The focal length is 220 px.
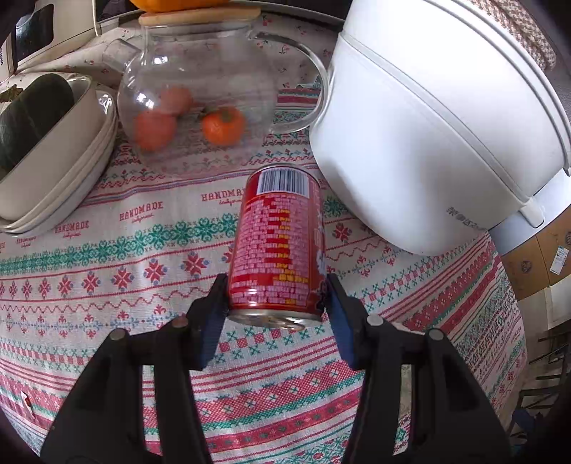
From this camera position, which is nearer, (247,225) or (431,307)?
(247,225)

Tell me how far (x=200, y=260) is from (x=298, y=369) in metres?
0.096

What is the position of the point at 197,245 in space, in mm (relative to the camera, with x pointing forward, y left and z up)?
(142, 54, -14)

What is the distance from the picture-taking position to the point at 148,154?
0.161 meters

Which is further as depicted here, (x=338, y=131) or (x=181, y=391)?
(x=338, y=131)

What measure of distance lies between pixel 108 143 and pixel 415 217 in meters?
0.241

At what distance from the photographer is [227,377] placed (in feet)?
0.349

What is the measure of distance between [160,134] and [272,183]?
4.43 inches

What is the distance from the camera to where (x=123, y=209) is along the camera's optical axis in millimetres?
142

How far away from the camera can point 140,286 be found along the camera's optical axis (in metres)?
0.120

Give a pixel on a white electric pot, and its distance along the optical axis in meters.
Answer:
(428,118), 0.080 meters

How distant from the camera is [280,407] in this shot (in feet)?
0.334

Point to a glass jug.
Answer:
[200,104]

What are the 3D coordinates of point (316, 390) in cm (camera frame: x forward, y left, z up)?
(11.0, -2.6, -10.7)

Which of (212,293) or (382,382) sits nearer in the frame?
(382,382)

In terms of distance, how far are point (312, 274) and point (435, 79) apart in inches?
4.39

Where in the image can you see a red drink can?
(277, 243)

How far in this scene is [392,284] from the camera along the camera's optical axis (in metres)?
0.156

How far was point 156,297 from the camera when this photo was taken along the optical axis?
0.119 metres

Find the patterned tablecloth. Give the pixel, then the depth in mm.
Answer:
(107,286), 113 mm

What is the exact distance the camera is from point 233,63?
117mm
